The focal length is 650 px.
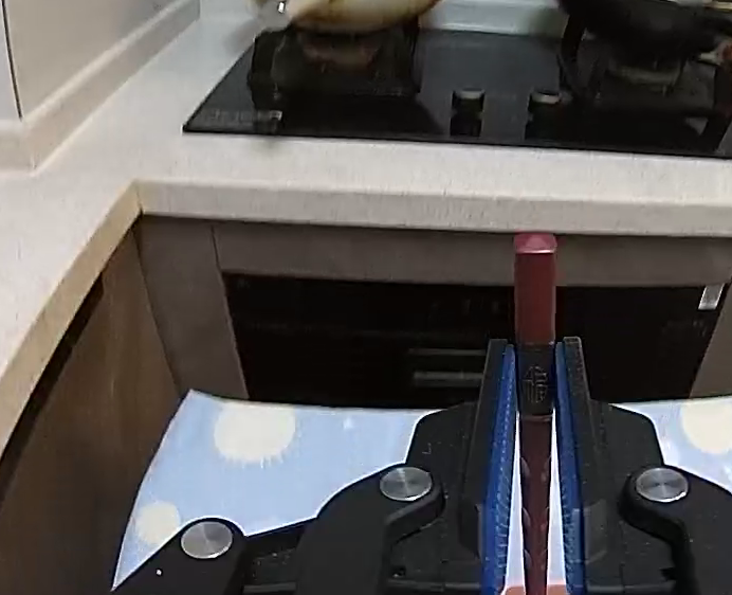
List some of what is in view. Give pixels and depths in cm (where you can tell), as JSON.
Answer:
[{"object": "hob", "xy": [491, 115], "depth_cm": 74.7}, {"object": "dark red chopstick", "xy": [533, 306]}]

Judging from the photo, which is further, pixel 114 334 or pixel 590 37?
pixel 590 37

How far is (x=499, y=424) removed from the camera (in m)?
0.10

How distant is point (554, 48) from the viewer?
956 millimetres

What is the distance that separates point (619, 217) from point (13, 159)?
665mm

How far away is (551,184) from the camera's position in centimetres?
63.5

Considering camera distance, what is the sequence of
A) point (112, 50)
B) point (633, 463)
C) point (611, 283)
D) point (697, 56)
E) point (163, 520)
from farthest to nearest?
point (112, 50) → point (697, 56) → point (611, 283) → point (163, 520) → point (633, 463)

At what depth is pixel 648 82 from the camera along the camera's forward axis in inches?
31.36

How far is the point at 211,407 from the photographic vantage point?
0.48 meters

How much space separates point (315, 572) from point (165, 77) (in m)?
0.91

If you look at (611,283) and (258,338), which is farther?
(258,338)

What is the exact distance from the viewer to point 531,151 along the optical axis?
0.69 m

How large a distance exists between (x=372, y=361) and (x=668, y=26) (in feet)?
1.81

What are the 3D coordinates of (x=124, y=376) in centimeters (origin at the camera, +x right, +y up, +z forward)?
(-26.8, -9.2, 67.9)

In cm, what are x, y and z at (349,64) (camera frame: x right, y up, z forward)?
(-3.0, 30.6, 83.0)

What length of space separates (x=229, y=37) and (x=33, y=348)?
0.69 m

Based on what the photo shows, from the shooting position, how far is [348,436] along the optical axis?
0.46 metres

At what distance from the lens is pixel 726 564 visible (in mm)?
60
